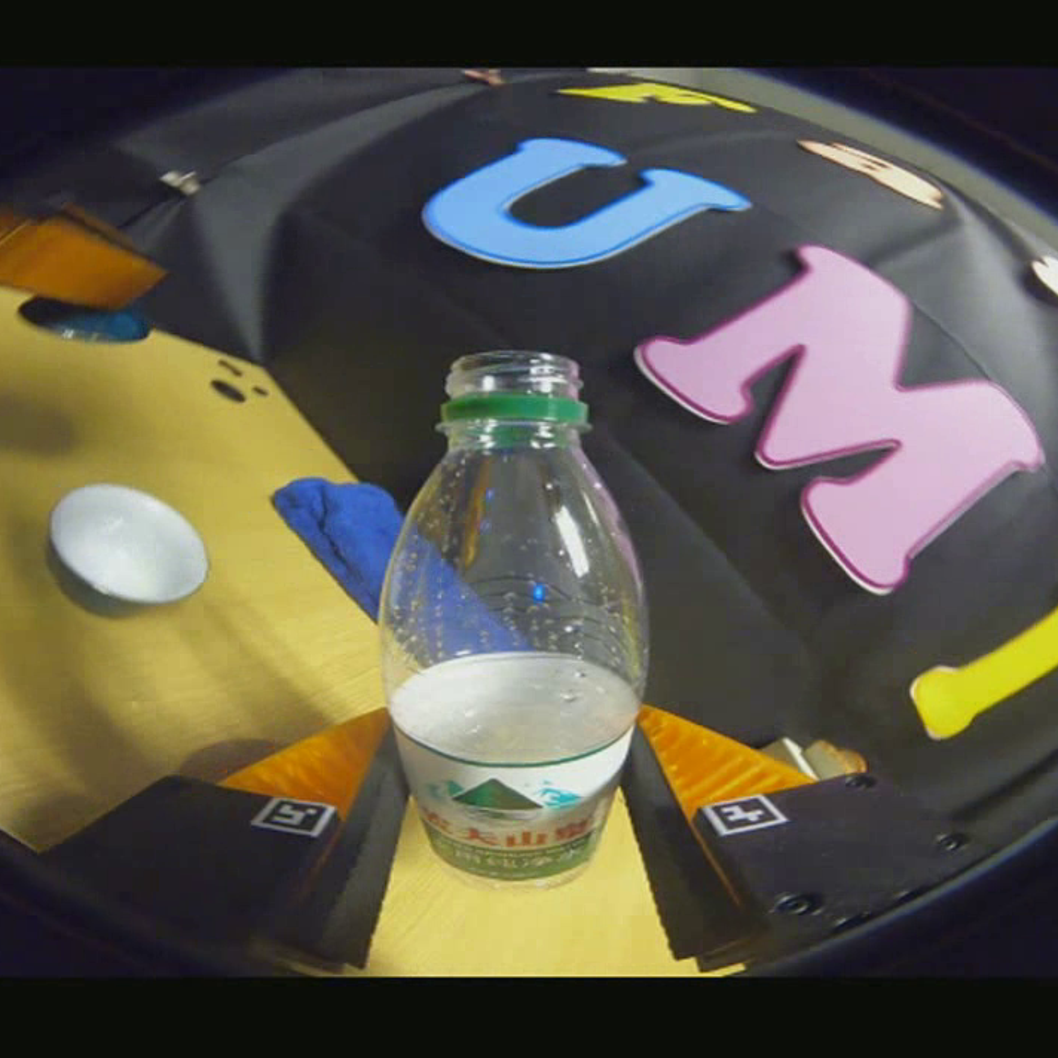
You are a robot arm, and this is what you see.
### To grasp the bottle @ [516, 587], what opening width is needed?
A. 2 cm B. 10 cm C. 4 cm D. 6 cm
D.

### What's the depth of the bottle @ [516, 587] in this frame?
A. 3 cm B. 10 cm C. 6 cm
B.

